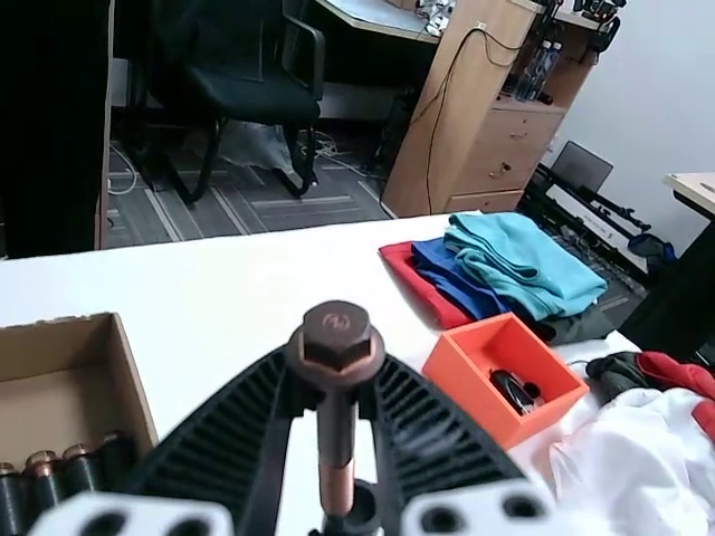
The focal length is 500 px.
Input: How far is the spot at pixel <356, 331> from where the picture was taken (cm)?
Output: Roughly 11.4 cm.
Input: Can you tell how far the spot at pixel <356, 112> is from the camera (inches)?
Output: Roughly 91.5 in.
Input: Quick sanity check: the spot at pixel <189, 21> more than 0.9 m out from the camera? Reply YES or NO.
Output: YES.
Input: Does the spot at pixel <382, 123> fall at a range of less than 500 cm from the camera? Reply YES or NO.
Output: YES.
